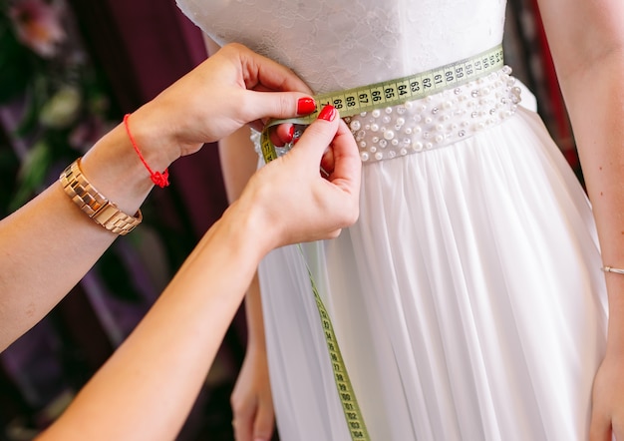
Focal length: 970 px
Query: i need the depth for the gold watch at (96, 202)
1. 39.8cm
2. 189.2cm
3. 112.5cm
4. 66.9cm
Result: 4
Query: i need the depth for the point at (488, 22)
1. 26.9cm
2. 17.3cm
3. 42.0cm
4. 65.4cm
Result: 4
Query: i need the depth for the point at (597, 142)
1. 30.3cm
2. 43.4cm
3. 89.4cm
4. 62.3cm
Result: 4
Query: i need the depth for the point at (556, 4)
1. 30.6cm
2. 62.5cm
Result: 2
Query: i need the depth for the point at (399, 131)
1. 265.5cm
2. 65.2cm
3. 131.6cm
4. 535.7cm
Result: 2
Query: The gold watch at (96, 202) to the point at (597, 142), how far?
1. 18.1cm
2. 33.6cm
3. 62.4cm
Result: 2
